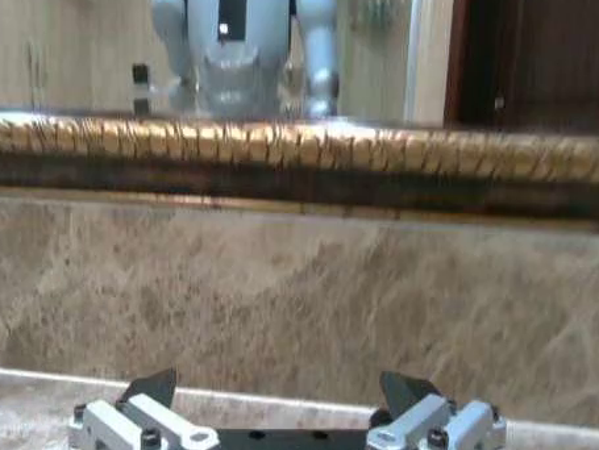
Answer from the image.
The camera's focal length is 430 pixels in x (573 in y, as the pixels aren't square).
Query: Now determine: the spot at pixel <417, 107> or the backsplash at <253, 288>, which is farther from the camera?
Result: The spot at pixel <417, 107>.
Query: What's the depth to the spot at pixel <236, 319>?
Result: 360 mm.
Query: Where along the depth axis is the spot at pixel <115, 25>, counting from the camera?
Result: 2609 mm.
